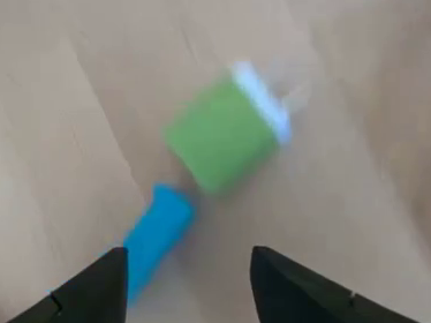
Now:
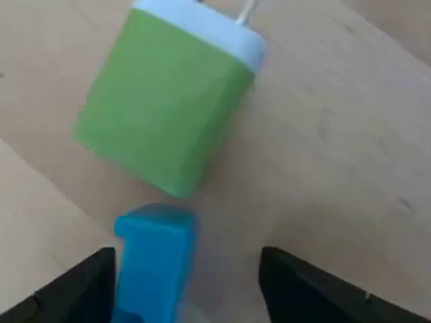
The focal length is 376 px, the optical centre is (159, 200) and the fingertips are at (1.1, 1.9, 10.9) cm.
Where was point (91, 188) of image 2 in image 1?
[144, 159]
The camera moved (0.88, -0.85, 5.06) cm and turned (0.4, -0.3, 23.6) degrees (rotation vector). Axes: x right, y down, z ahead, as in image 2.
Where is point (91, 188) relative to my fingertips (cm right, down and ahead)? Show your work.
Match in image 1: (144, 159)
Lens distortion: small
Without the rotation = (144, 159) rotated by (-0.4, 0.3, -23.6) degrees = (131, 171)
Disparity in x = 131 - 91 = 40 px
Pixels from centre = 131 - 159 = -28 px
Depth = (focal length * move right - pixels from centre * move ahead) / disparity = (376 * 0.88 - (-28) * 5.06) / 40 = (330.88 - (-141.68)) / 40 = 472.56 / 40 = 11.8 cm
Right of the camera = (x - centre x) * depth / focal length = (91 - 159) * 11.8 / 376 = -2.1 cm
Down from the camera = (y - centre y) * depth / focal length = (188 - 200) * 11.8 / 376 = -0.4 cm
From the fingertips = (right, down, depth) - fingertips = (-2.1, -0.4, 11.8) - (1.1, 1.9, 10.9) = (-3.2, -2.3, 0.9) cm
Between the fingers? no
